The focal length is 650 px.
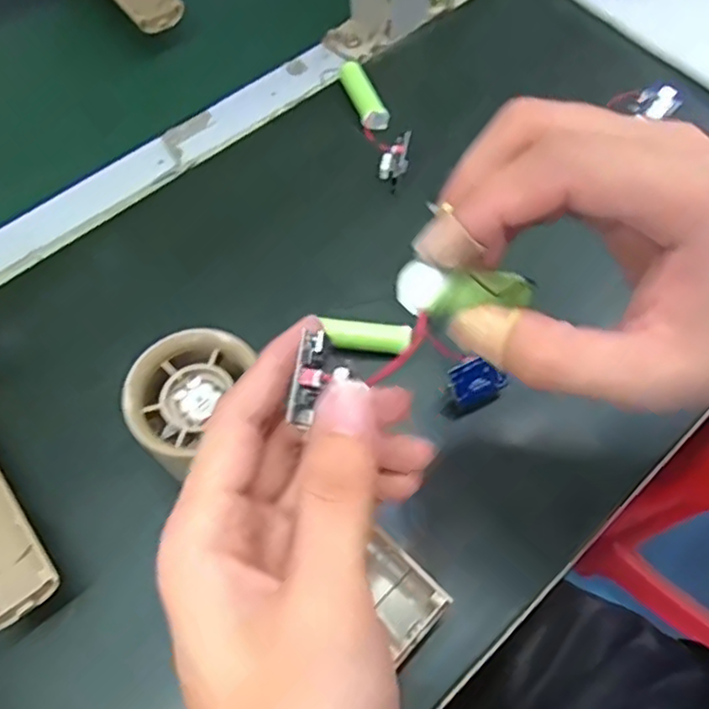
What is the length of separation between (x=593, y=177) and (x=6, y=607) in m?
0.260

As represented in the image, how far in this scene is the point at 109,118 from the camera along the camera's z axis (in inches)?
21.50

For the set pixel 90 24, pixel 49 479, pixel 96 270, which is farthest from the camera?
pixel 90 24

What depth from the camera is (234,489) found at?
0.591ft

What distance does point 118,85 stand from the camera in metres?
0.532

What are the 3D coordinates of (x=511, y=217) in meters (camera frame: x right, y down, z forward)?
(0.040, -0.035, 0.167)

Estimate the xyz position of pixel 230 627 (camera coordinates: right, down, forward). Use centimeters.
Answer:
(-3.0, 6.5, 15.6)

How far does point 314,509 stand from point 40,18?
50.2 cm

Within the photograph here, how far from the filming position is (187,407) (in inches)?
10.89

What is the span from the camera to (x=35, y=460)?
1.084 feet

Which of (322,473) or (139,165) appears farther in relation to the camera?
(139,165)

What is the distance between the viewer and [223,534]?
170 mm

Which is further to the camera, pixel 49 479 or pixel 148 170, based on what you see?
pixel 148 170

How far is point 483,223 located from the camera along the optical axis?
0.553ft

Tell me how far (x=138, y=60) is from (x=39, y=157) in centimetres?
11.6

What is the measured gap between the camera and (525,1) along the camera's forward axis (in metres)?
0.474

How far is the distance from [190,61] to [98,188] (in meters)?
0.197

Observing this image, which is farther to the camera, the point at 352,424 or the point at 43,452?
the point at 43,452

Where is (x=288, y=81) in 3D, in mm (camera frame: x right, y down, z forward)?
(-44, -182, 435)

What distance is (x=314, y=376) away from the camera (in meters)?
0.192

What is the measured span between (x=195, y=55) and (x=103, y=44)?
0.070 m

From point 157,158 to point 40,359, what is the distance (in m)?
0.141

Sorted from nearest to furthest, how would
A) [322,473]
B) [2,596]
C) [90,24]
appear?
[322,473], [2,596], [90,24]
